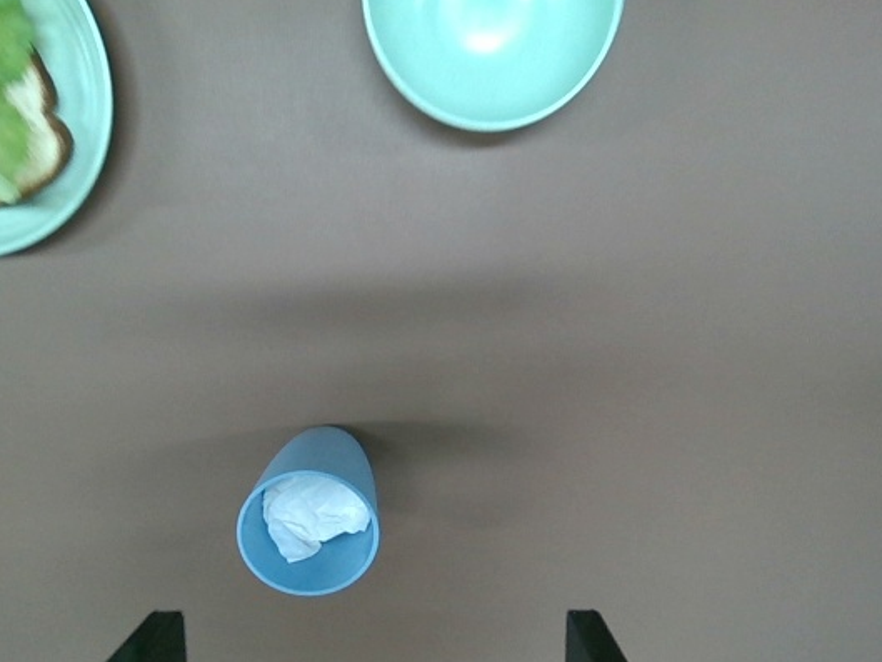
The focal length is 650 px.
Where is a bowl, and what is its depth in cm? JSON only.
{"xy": [489, 52], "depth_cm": 37.5}
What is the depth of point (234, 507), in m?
0.467
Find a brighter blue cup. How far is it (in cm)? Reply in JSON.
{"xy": [325, 449], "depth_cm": 39.8}
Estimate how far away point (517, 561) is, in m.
0.491
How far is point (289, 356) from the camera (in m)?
0.435
